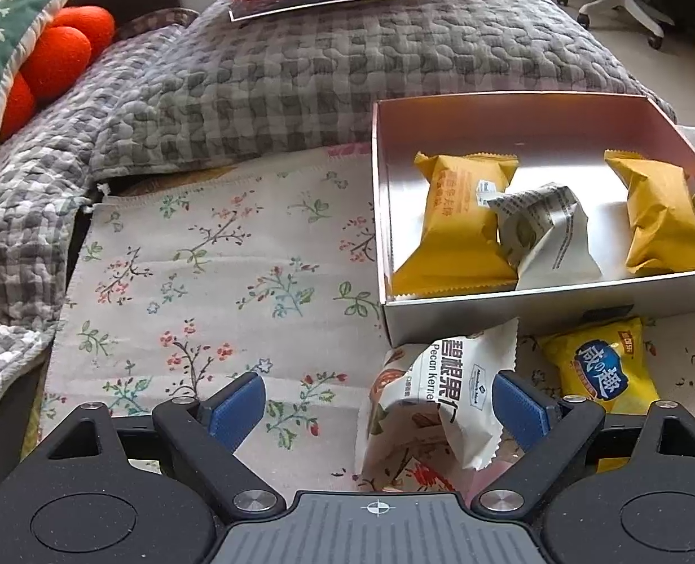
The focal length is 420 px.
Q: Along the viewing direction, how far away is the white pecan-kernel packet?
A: roughly 16.9 cm
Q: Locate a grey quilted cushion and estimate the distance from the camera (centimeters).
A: (356, 62), 32.7 cm
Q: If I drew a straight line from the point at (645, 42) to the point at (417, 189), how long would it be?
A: roughly 166.7 cm
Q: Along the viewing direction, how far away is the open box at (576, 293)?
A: roughly 18.6 cm
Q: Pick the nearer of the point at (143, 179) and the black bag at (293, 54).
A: no black bag in this image
